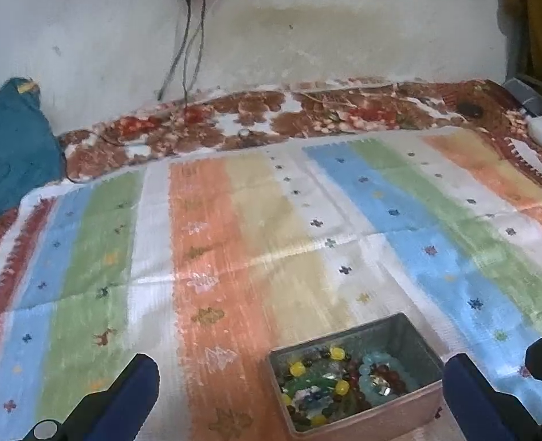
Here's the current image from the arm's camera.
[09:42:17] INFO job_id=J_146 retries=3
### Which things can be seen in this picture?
There is a striped floral cloth, a box of beaded items, a reddish-brown patterned fabric, a teal item, a hanging cord, a pale wall and dark gripper fingers.

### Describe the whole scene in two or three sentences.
A cloth with wide pastel stripes and small printed flowers is spread over a flat surface, with a reddish-brown patterned fabric along the far side by a pale wall. An open box holding a jumble of colourful beaded items sits on the cloth near the camera. Dark gripper fingers show at the lower edges of the view.

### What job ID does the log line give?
J_146

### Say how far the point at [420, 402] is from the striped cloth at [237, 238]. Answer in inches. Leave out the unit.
13.9

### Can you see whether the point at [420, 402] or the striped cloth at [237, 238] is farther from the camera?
striped cloth

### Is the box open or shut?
The box is open.

